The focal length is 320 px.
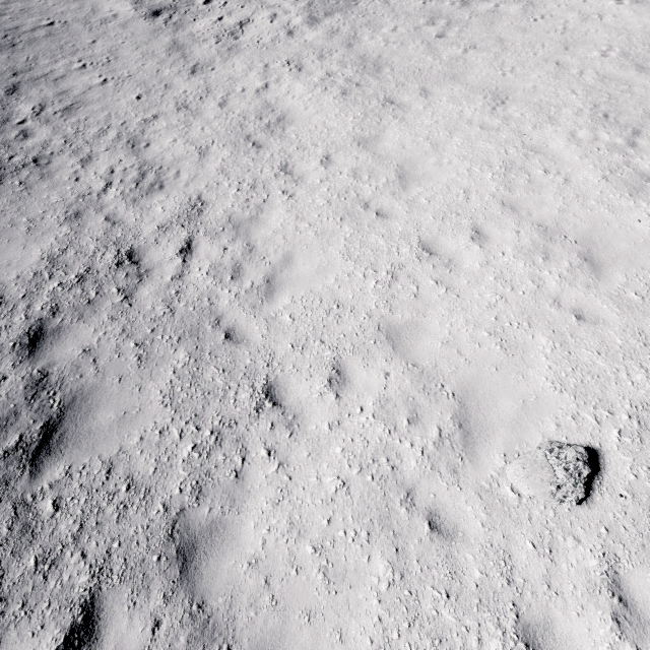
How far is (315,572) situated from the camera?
3881 mm

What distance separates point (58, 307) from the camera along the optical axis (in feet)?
18.8

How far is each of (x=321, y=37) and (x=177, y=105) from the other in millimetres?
6399

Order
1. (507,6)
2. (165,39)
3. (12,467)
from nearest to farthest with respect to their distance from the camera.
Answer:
(12,467), (165,39), (507,6)

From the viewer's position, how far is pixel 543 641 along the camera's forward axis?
137 inches

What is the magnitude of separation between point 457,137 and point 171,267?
7.67 m

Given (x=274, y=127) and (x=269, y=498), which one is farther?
(x=274, y=127)

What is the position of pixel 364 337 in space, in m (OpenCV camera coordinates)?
(0.67, 0.22, 5.59)

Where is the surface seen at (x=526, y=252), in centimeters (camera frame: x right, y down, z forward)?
(389, -140, 627)

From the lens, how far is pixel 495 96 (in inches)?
359

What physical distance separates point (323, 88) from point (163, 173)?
5.74 meters

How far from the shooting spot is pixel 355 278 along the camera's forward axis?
6.27 metres

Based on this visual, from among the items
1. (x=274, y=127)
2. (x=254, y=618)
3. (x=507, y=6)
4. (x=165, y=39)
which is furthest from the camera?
(x=507, y=6)

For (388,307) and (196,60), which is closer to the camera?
(388,307)

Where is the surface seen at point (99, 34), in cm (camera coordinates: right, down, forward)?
(-782, -1007, 1124)

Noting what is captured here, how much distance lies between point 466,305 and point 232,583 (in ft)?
17.5

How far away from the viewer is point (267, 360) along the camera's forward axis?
18.1ft

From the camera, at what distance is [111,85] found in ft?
31.9

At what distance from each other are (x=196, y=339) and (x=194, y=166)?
5.02 metres

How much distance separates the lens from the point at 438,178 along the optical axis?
25.1ft

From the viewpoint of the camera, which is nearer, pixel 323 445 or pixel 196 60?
pixel 323 445

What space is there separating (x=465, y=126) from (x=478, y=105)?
1.11 metres

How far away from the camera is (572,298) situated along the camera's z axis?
566 centimetres
